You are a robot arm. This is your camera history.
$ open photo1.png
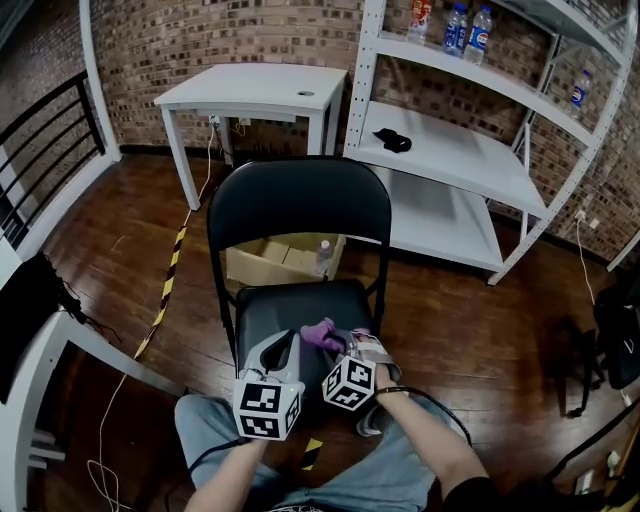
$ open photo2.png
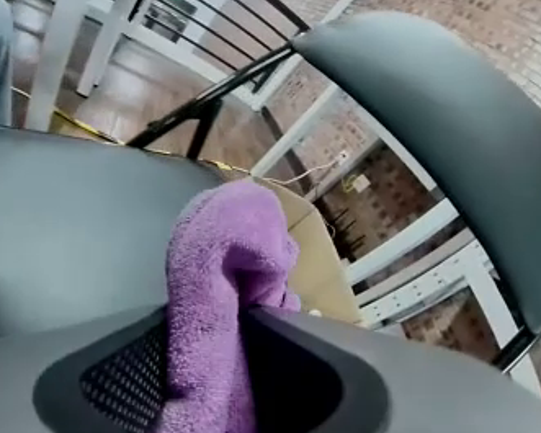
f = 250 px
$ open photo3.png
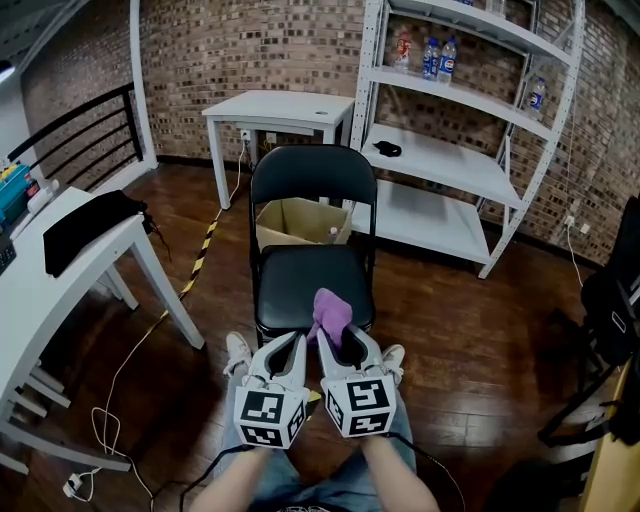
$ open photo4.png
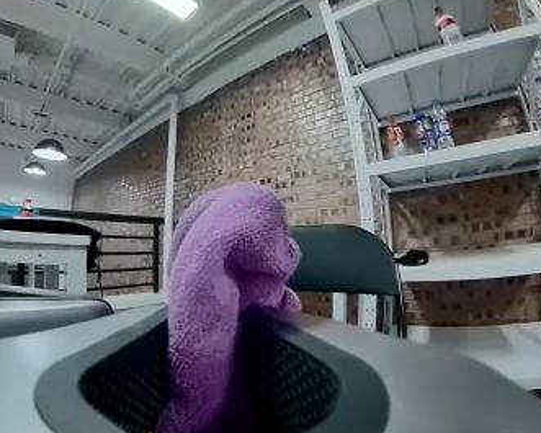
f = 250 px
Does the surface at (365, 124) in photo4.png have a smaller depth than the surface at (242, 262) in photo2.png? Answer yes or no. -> no
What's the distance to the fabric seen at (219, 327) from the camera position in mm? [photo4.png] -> 79
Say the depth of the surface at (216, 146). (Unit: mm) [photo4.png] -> 2437
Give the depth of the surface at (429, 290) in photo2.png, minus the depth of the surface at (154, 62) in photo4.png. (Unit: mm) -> -1676
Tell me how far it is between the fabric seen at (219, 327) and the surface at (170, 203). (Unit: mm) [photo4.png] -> 2766
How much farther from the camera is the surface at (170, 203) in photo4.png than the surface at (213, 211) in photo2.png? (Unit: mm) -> 2521
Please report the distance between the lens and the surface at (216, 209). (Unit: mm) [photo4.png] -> 94
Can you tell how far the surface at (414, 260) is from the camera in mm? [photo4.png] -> 959
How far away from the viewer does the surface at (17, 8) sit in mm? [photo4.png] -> 969
